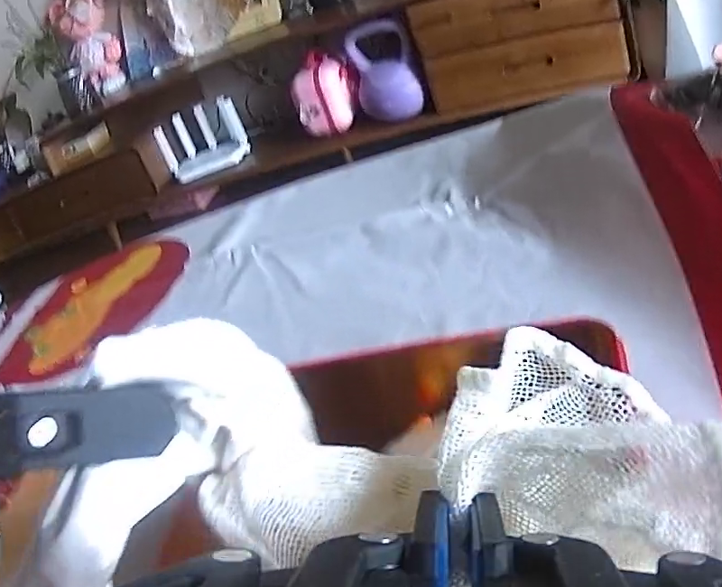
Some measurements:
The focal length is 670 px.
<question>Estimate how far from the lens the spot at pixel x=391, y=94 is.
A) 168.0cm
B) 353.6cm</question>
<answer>A</answer>
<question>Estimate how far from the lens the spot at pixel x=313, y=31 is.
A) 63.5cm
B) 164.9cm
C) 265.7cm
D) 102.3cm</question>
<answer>B</answer>
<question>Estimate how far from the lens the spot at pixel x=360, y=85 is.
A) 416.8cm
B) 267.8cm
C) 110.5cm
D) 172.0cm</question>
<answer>D</answer>
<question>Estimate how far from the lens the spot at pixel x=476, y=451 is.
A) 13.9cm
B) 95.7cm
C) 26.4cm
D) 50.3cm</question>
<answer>A</answer>
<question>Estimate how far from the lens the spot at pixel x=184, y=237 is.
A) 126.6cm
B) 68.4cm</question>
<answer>B</answer>
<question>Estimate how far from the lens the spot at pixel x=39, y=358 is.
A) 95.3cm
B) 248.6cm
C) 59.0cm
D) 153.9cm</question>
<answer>C</answer>
